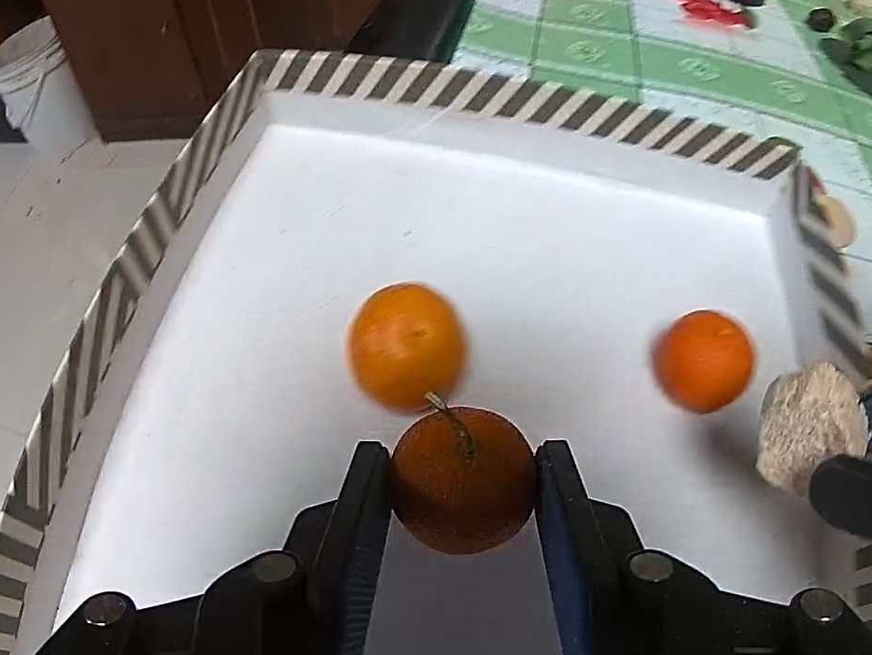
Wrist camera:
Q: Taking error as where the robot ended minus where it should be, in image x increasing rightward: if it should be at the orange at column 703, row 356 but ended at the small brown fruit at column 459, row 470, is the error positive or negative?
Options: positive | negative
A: negative
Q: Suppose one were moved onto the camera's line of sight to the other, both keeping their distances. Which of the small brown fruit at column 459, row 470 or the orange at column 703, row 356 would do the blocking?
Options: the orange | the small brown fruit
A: the small brown fruit
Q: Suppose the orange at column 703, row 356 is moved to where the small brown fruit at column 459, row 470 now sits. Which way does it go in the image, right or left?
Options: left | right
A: left
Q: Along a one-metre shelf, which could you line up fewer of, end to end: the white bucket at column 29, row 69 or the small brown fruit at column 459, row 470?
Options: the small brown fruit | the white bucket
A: the white bucket
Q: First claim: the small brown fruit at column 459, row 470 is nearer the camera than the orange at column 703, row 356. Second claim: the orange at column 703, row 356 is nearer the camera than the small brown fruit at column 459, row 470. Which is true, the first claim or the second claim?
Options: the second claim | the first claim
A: the first claim
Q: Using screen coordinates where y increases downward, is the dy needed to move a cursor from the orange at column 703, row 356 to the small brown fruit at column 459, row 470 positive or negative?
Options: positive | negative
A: positive
